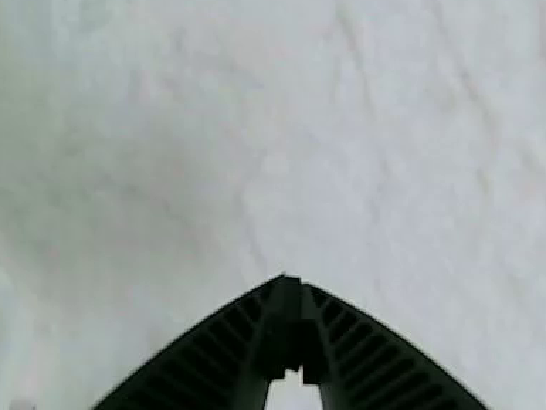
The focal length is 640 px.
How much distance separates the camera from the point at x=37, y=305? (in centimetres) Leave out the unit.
17.5
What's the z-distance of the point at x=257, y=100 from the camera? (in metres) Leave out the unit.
0.165
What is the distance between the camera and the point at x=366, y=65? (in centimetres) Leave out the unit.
16.1
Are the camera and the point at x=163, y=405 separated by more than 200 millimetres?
No.
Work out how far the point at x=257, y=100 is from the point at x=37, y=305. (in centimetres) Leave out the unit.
7.9
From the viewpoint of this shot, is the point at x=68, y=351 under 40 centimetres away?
Yes.
